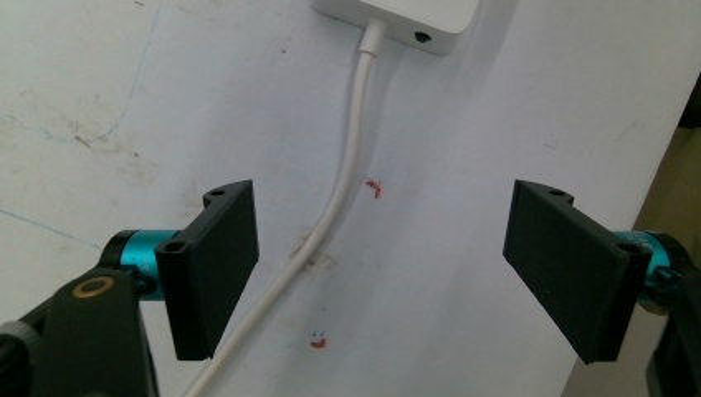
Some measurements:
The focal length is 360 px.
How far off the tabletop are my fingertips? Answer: The drop is 0.092 m.
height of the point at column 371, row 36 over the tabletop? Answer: It's 0.017 m up.
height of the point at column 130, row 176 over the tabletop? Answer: Its height is 0.000 m.
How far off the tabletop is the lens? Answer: The camera is at 0.205 m.
